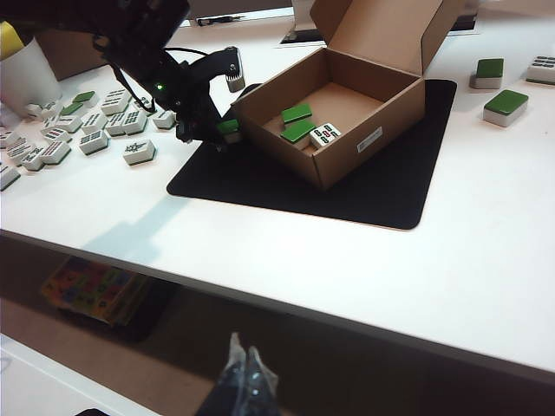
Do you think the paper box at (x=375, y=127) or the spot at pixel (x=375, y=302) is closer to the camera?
the spot at pixel (x=375, y=302)
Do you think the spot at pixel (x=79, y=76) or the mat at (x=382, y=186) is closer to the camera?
the mat at (x=382, y=186)
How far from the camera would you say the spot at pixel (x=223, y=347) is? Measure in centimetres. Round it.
127 cm
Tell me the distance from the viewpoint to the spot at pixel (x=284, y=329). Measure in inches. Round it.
50 in
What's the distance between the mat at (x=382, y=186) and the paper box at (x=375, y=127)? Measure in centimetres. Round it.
7 cm
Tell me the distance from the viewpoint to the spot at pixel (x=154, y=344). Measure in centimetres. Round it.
135 cm
